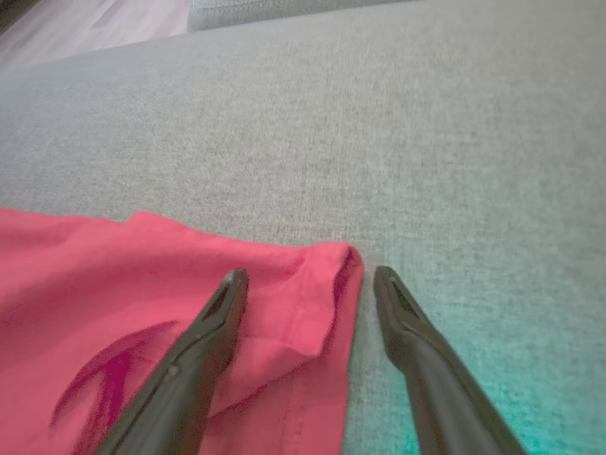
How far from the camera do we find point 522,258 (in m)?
0.098

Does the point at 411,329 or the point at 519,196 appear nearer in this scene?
the point at 411,329

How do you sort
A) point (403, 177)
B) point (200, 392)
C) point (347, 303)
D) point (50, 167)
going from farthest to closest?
point (50, 167)
point (403, 177)
point (347, 303)
point (200, 392)

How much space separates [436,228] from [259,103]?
0.380 feet

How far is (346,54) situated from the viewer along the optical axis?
0.617 feet

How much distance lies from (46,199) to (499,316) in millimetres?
213

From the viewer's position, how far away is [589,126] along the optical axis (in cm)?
12.3

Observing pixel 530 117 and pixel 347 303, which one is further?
pixel 530 117

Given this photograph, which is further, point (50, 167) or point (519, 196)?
point (50, 167)

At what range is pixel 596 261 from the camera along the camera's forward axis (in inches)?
3.68

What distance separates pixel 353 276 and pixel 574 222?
0.251 feet

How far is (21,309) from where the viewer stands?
0.112 metres

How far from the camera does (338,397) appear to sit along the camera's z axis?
0.086m

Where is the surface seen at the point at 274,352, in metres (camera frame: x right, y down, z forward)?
(-0.008, 0.036, 0.088)

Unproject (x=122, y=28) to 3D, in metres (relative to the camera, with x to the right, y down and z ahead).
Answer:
(-0.748, -0.826, 1.332)

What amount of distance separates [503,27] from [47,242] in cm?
26.1

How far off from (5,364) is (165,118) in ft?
0.458

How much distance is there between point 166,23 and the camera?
1.264m

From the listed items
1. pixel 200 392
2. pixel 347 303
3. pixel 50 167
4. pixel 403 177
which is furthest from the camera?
pixel 50 167

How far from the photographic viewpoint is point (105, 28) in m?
1.380

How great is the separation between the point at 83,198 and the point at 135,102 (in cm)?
8.0

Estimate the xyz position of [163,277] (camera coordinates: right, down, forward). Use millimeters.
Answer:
(-52, 19, 114)

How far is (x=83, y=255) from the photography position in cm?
11.6
